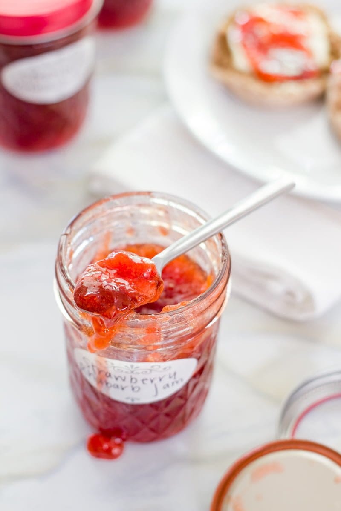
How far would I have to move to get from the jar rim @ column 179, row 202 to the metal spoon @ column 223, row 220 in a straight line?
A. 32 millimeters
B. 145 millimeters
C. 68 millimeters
A

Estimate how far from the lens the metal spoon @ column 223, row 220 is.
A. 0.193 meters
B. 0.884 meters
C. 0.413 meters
C

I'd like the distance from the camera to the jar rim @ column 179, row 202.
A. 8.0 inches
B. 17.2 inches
B

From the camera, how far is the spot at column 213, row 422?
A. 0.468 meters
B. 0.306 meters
A

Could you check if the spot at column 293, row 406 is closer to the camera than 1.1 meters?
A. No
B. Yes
B

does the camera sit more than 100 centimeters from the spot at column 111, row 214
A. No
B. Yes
A

